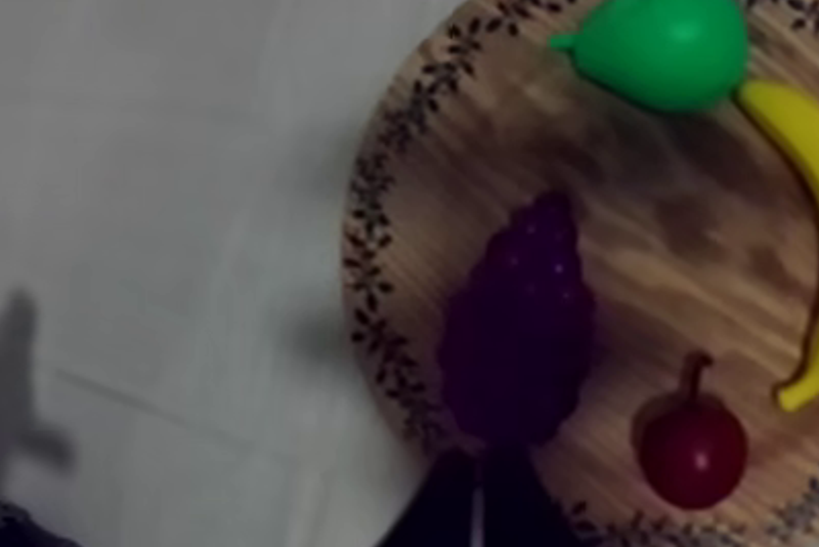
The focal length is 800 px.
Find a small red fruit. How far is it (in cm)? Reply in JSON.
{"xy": [693, 449], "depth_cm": 31.2}
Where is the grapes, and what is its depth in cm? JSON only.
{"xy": [516, 328], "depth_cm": 32.2}
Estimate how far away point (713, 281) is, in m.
0.345
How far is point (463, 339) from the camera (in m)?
0.328
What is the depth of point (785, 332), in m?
0.338
